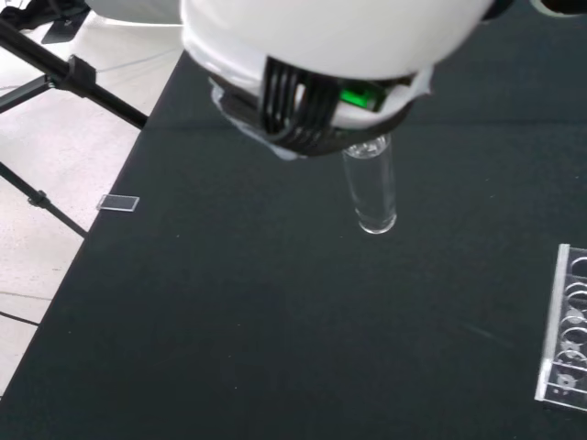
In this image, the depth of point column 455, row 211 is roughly 48.5 centimetres.
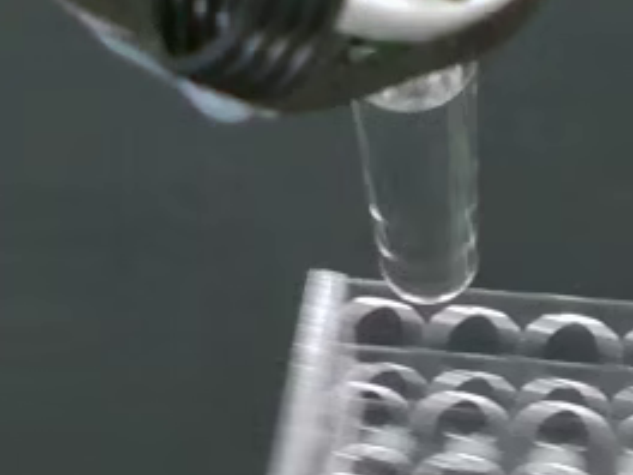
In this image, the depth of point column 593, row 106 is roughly 49.0 centimetres.
